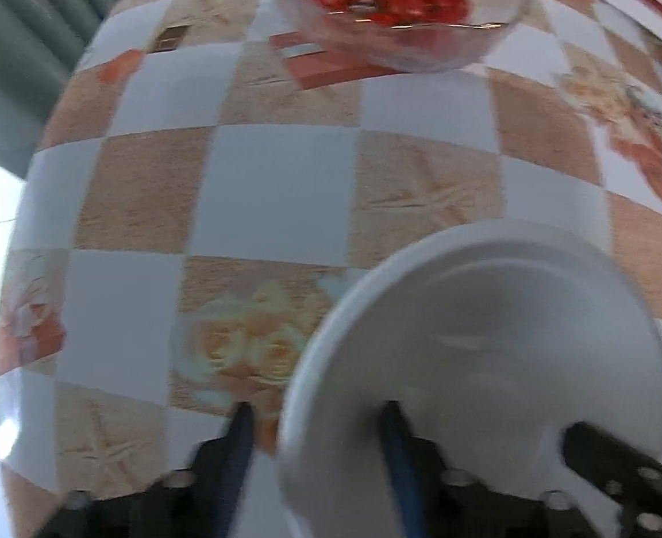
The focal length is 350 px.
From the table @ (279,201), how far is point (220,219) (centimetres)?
2.5 centimeters.
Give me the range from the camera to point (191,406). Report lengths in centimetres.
12.4 centimeters.
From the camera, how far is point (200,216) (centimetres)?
14.2 centimeters.
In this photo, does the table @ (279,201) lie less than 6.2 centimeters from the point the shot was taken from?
No.
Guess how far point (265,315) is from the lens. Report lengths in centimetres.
13.2 centimeters.
